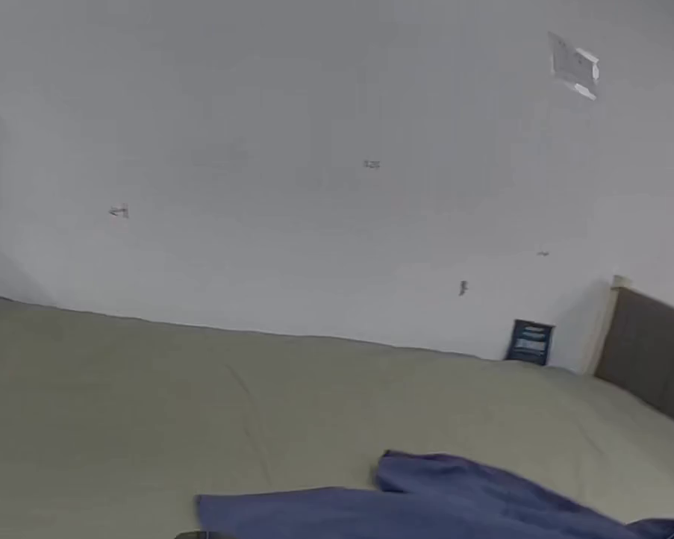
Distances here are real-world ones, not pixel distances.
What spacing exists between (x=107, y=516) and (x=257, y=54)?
1.07m

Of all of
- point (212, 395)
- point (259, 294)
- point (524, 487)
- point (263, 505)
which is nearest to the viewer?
point (263, 505)

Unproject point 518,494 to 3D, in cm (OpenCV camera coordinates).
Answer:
(27.6, 29.1, 51.7)

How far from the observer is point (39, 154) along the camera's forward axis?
0.93 m

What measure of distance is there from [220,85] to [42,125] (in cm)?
49.0

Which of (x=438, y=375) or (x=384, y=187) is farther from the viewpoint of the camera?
(x=384, y=187)

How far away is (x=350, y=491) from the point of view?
45.2cm

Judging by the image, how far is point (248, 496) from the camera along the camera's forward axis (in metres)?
0.40

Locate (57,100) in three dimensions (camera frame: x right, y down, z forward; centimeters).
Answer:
(-69.2, -49.7, 91.6)

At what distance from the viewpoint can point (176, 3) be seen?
0.95 meters

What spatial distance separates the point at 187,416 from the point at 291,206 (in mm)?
673

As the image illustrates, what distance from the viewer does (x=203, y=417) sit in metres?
0.55

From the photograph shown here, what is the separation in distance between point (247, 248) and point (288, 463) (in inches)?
27.23

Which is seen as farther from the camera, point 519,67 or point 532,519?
point 519,67

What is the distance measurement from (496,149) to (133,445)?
1.20m

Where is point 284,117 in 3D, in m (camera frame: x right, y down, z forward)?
(-0.117, -0.394, 1.062)

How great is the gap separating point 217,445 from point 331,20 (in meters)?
1.07

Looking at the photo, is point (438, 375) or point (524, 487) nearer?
point (524, 487)

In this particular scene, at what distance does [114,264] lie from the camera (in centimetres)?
101.4

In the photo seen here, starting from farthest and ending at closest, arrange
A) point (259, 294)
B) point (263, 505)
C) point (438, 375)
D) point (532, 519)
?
point (259, 294)
point (438, 375)
point (532, 519)
point (263, 505)

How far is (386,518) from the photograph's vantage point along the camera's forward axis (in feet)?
1.38

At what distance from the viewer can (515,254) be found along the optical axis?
4.159 ft

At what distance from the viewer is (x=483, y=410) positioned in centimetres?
80.2
